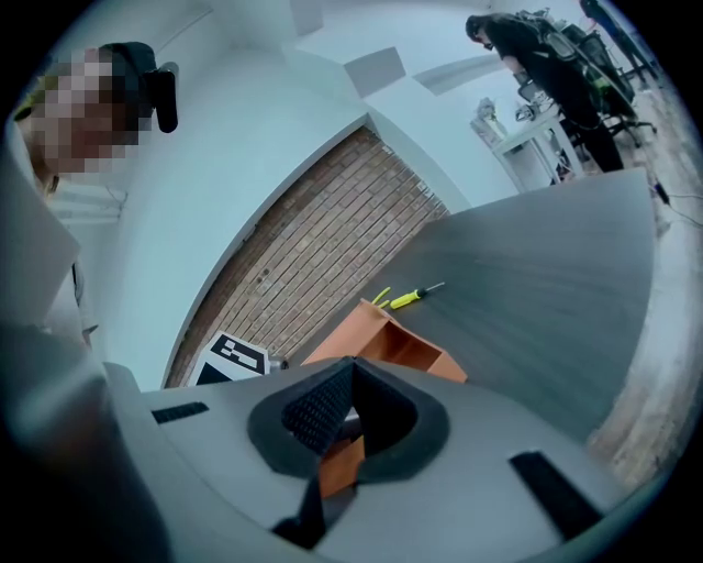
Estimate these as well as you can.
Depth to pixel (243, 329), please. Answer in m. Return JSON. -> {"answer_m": 0.980}
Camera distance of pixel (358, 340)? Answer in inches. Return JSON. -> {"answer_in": 9.9}
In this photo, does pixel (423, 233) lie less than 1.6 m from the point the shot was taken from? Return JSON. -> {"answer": true}
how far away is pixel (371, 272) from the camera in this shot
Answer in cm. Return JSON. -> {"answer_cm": 95.4}
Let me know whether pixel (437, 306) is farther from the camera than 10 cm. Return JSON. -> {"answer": true}
